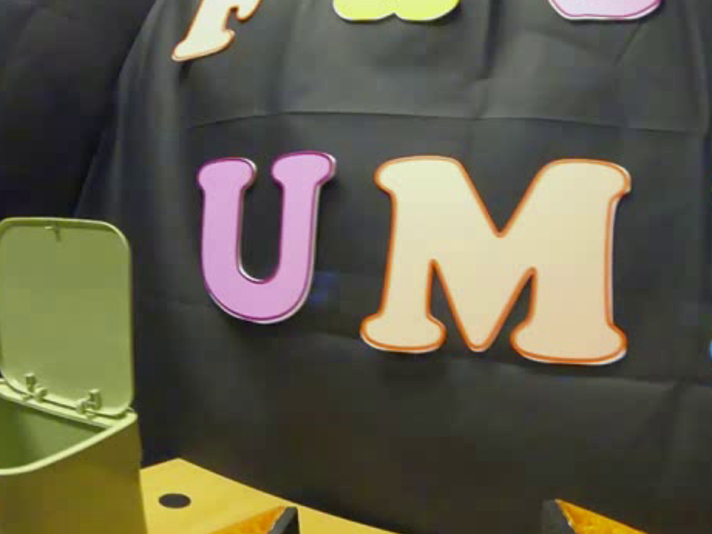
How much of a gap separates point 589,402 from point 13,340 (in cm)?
64.6

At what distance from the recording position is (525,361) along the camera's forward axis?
1.904ft

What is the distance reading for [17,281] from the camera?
42.1cm

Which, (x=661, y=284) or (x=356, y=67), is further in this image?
(x=356, y=67)

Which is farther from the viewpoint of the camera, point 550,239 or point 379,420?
point 379,420

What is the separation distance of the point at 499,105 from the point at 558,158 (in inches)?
4.91

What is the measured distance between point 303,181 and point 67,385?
479mm

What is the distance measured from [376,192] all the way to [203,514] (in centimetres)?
59.9

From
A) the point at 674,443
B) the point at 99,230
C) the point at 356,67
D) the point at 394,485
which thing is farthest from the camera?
the point at 356,67

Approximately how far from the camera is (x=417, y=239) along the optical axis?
66.6 cm

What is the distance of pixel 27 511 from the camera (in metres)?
0.238

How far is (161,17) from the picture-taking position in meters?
1.079

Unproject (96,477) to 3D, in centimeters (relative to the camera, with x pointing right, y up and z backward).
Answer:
(-19.7, -16.6, -30.8)

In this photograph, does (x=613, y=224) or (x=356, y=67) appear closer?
(x=613, y=224)

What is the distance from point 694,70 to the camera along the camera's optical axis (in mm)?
548

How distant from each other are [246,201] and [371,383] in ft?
1.261

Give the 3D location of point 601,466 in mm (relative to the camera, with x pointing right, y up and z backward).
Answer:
(296, -270, -520)

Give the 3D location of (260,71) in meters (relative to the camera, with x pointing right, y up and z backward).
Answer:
(-0.181, 0.410, -0.867)

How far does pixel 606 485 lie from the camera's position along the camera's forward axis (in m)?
0.513

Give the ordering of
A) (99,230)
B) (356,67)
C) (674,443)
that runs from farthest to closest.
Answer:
(356,67)
(674,443)
(99,230)

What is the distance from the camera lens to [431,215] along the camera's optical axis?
66.2 centimetres

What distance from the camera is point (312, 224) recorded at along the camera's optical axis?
74.5 centimetres

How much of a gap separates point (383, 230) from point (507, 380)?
279mm
